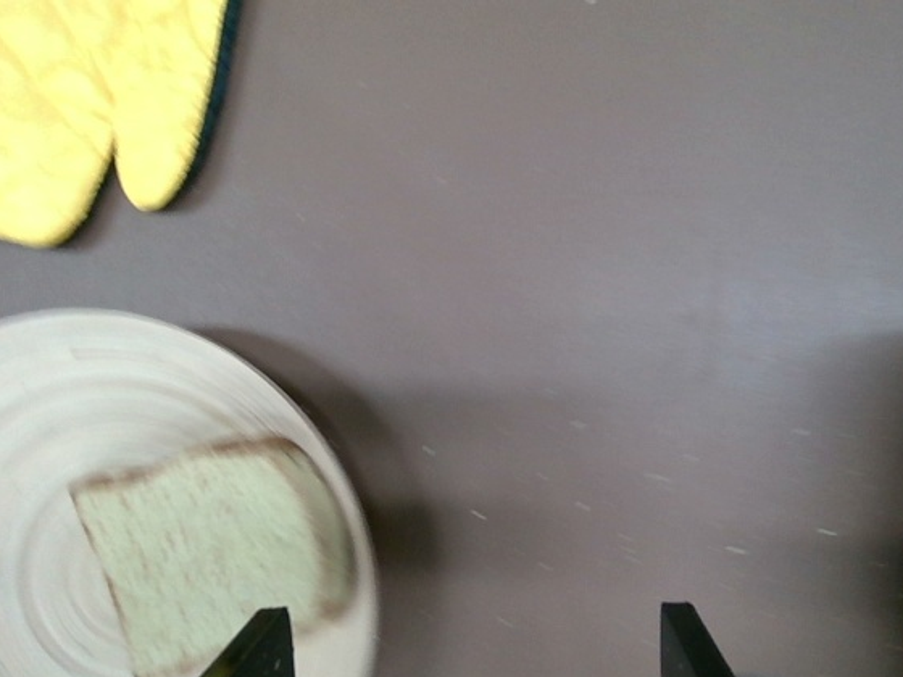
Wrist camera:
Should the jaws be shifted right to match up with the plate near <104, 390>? No
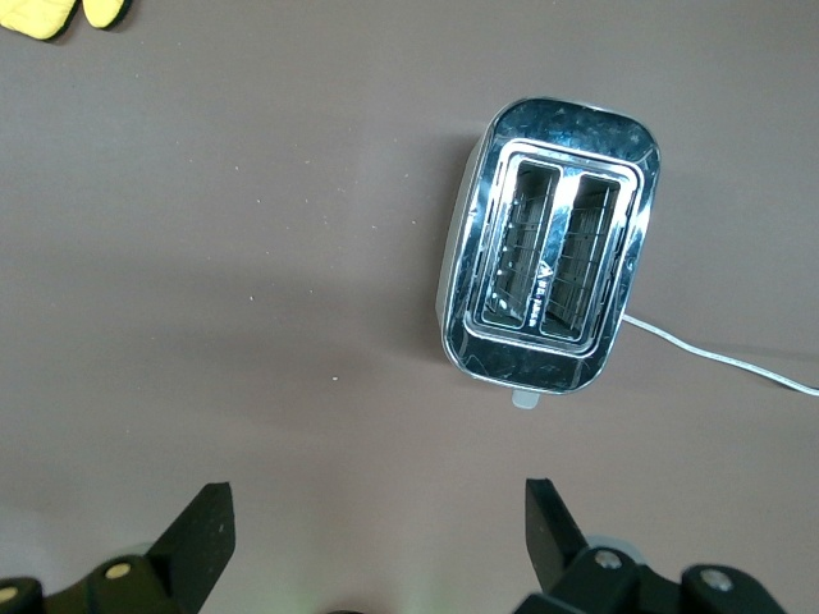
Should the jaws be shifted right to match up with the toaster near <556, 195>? Yes
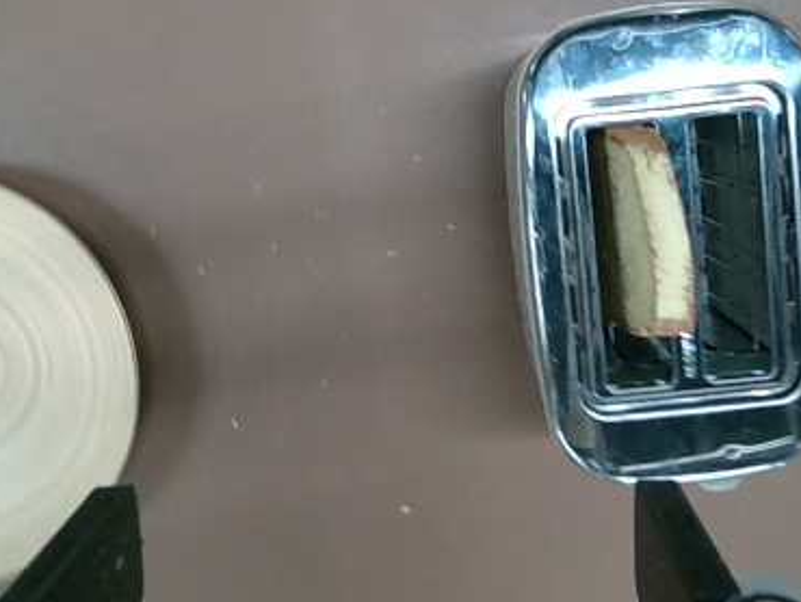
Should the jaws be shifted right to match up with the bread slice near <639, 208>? Yes
